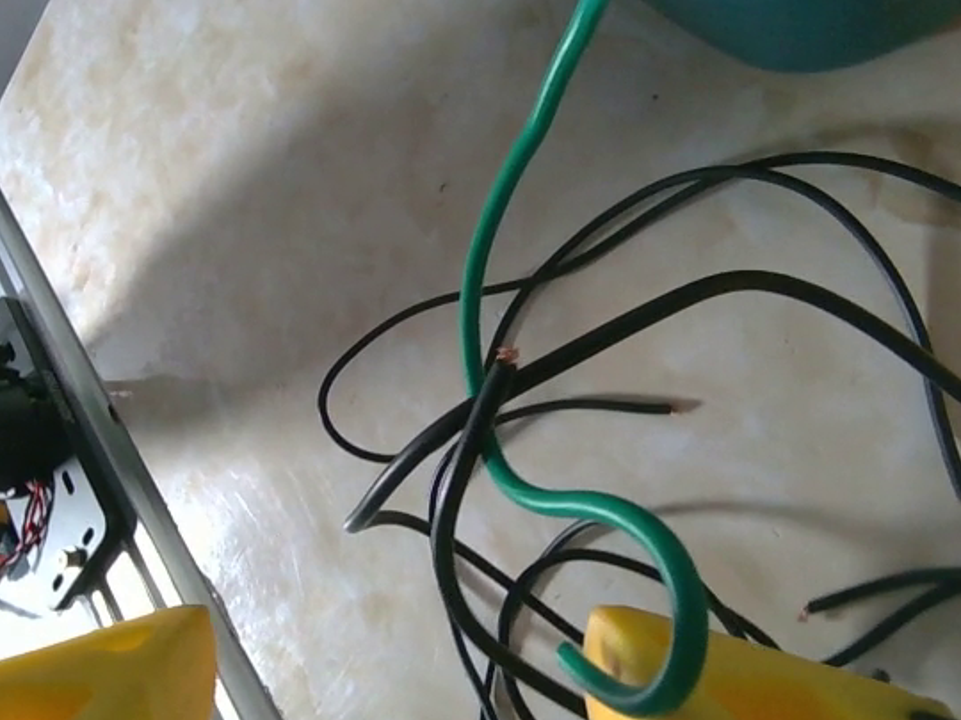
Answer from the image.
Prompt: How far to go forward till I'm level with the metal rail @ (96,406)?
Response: Roughly 0.26 m

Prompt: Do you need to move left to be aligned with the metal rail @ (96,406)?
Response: Yes

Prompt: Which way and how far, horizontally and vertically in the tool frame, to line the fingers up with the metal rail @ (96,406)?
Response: Left 0.16 m and down 0.11 m

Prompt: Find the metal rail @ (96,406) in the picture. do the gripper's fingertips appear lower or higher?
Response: Lower

